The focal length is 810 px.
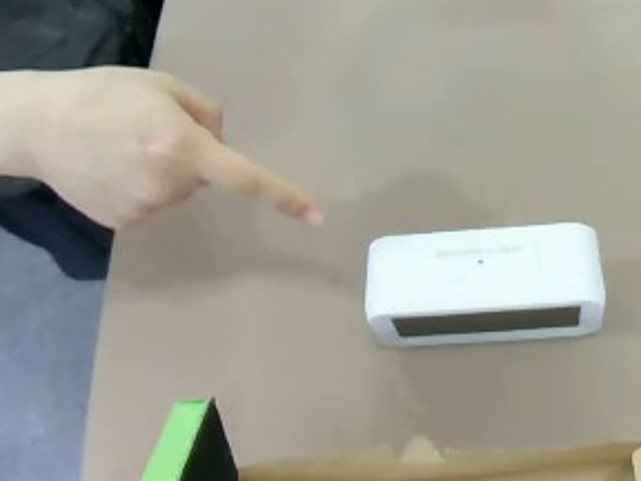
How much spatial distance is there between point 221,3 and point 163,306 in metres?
0.261

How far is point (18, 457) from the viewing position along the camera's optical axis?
1581 millimetres

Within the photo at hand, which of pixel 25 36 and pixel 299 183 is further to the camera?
pixel 25 36

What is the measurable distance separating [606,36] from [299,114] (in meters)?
0.236

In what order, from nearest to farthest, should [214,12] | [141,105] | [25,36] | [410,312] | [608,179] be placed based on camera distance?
1. [141,105]
2. [410,312]
3. [608,179]
4. [214,12]
5. [25,36]

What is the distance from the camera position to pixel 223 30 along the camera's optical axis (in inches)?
25.36

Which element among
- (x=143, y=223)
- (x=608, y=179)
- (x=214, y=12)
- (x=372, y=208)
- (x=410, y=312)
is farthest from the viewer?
(x=214, y=12)

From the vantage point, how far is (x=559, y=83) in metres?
0.552

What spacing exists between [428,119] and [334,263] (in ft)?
0.406

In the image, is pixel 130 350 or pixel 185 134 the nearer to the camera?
pixel 185 134

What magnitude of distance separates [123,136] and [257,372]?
0.647 ft

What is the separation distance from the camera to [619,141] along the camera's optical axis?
52.4 cm

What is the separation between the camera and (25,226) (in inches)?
34.04

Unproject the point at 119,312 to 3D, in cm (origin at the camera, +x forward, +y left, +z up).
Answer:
(57.2, 14.6, -5.3)

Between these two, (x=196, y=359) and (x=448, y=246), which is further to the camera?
(x=196, y=359)

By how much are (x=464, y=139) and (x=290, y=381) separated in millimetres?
205

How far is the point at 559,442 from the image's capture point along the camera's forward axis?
0.464 metres

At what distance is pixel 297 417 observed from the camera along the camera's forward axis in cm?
51.1

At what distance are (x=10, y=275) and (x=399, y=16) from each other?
1.396m

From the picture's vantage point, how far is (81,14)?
2.466 feet

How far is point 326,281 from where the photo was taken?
541 millimetres

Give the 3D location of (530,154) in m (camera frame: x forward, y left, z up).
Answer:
(0.537, -0.143, 0.058)

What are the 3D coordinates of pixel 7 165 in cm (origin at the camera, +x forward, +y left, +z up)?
(43.4, 17.8, 3.9)
